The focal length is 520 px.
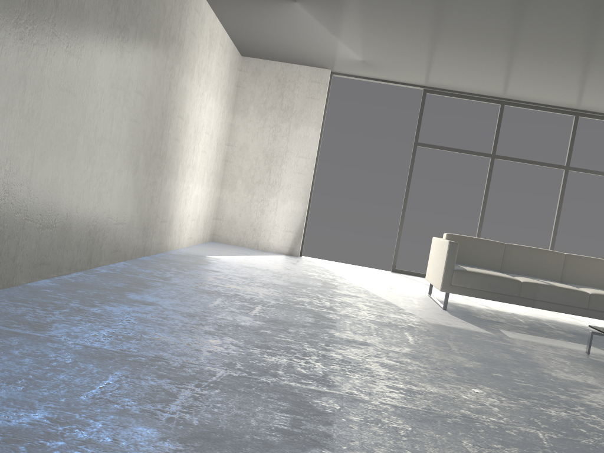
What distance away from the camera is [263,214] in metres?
6.98

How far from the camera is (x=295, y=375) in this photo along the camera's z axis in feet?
6.93

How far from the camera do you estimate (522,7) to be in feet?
13.5

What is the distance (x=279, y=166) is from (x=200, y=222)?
1.34 meters

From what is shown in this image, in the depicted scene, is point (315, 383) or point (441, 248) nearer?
point (315, 383)

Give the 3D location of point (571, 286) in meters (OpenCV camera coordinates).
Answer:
(2.39, 0.53, 4.62)

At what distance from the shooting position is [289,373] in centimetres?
212

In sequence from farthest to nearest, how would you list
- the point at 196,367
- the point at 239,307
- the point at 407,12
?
1. the point at 407,12
2. the point at 239,307
3. the point at 196,367

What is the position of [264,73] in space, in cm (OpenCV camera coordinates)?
(-50, -203, 692)

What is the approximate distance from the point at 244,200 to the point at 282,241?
2.43ft

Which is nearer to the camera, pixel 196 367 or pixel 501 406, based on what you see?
pixel 196 367

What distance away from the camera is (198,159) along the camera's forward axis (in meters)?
5.78

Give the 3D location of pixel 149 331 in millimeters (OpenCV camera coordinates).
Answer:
(-692, 478, 2373)

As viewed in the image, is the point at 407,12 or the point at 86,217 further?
the point at 407,12

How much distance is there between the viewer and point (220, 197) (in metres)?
7.01

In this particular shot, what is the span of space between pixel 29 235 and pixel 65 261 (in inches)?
18.4

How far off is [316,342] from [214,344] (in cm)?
58

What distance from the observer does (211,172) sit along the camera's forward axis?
21.1ft

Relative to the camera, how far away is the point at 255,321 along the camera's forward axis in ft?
9.58

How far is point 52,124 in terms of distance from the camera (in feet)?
9.42

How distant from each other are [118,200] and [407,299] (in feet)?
8.56

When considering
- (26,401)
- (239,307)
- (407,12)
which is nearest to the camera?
(26,401)

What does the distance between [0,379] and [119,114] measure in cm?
244
